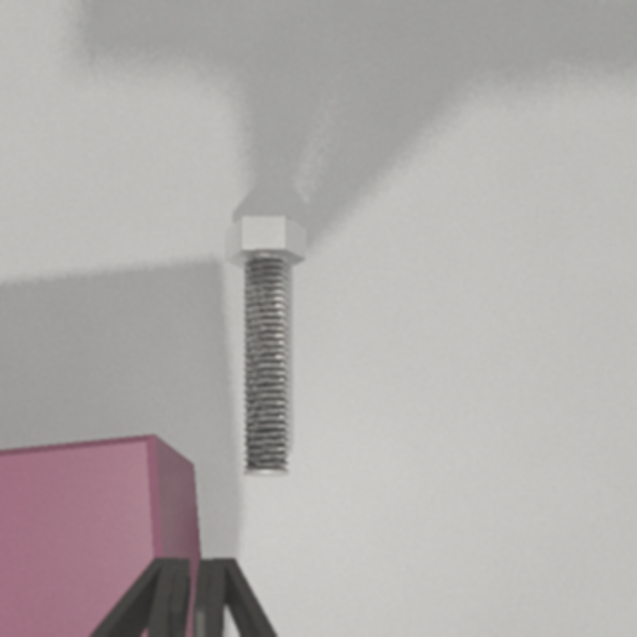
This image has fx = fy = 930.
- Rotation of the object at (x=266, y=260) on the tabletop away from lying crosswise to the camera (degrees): 89°
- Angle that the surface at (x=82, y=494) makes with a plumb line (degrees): 90°
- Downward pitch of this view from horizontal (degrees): 76°
